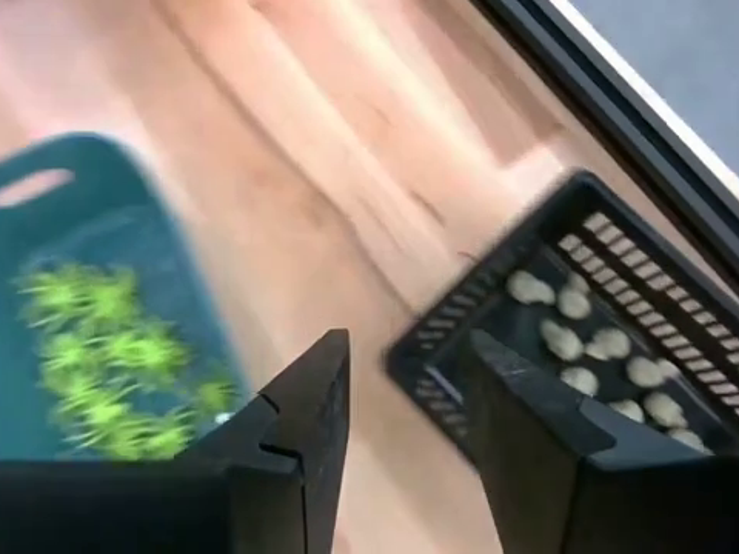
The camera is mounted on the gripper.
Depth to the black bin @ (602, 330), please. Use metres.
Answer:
0.229
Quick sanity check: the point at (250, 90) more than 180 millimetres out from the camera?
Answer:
Yep
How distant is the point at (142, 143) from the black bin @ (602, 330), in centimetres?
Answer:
24.8
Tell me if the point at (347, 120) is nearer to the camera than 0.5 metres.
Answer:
Yep
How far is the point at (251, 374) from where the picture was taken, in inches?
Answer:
9.4
